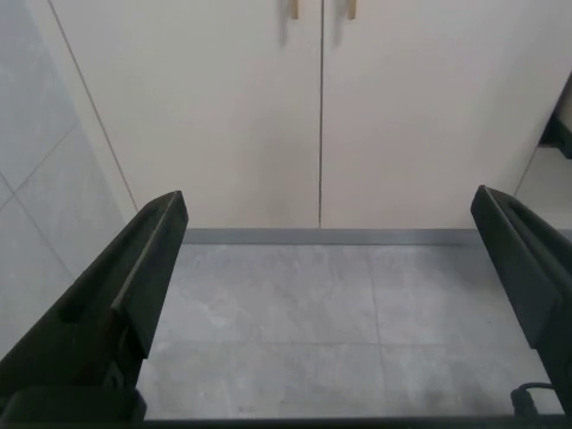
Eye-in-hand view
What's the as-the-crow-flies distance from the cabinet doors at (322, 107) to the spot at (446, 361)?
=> 56.7 cm
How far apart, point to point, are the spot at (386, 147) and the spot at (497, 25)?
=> 26.6 cm
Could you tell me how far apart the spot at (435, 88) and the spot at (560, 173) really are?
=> 35.6 cm
